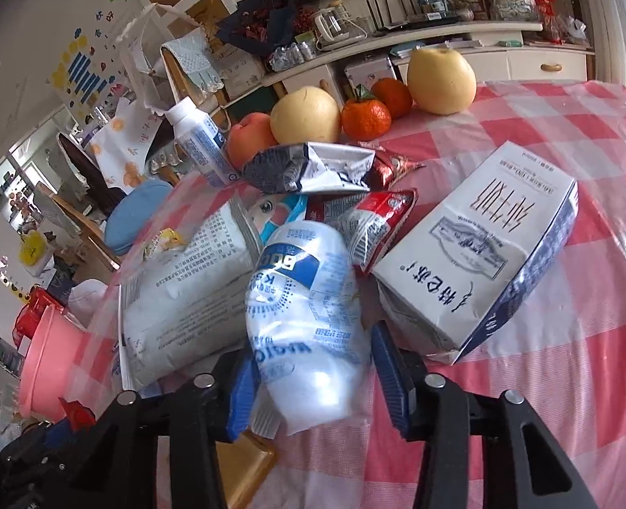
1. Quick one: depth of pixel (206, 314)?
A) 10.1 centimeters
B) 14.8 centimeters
B
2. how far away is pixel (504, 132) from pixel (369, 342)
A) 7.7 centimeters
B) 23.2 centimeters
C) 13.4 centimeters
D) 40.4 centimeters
B
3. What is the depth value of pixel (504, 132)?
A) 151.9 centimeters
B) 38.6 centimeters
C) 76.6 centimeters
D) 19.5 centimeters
D
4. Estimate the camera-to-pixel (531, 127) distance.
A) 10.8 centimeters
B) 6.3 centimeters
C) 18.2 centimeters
C
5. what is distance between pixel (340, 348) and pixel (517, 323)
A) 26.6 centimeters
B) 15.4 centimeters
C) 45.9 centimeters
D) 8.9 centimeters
D
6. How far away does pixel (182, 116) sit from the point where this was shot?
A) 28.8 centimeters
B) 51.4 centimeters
A
